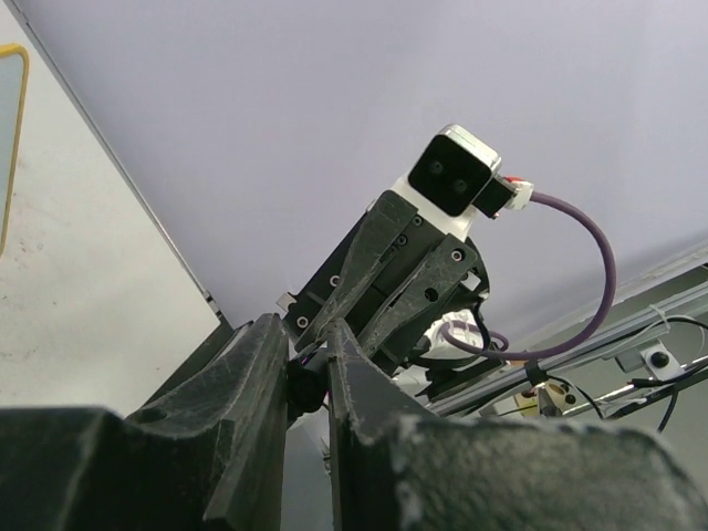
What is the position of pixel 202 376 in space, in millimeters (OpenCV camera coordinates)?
(-30, 22, 93)

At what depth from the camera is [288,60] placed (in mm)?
754

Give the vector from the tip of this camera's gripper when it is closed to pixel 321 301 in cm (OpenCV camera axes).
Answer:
(-0.3, 0.1, 11.4)

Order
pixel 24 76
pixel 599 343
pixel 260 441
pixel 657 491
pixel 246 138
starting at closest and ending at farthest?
1. pixel 657 491
2. pixel 260 441
3. pixel 24 76
4. pixel 599 343
5. pixel 246 138

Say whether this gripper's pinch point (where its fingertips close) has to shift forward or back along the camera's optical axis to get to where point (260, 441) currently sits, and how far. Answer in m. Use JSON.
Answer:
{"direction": "back", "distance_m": 0.060}

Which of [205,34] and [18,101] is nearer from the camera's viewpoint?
[18,101]

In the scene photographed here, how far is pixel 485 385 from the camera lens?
64.5 cm

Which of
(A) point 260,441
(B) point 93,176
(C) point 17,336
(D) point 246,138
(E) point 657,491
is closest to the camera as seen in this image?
(E) point 657,491

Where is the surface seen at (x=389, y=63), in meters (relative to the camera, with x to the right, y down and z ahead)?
(0.054, -0.309, 0.741)

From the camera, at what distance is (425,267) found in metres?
0.260

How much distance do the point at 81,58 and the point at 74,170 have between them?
283mm

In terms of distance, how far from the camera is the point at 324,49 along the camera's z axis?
0.744 metres

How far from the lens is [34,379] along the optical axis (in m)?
0.430

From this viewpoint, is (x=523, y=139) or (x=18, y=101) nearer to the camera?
(x=18, y=101)

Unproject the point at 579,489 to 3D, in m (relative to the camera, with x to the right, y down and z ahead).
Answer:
(0.015, 0.015, 0.032)

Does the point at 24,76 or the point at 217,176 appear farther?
the point at 217,176

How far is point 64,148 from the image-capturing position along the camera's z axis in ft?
2.087

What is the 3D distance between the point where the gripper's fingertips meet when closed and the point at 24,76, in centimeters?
34.6

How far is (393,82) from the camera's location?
2.450ft

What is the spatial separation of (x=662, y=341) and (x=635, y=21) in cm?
45.6

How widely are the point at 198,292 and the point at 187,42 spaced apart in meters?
0.407

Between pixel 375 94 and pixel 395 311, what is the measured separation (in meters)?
0.594

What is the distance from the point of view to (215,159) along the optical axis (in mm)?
804

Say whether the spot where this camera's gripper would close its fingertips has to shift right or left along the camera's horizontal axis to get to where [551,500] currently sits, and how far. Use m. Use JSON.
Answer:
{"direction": "right", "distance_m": 0.028}

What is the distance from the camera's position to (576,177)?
75.7cm

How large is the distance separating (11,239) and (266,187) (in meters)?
0.402

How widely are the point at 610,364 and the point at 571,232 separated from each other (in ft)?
0.683
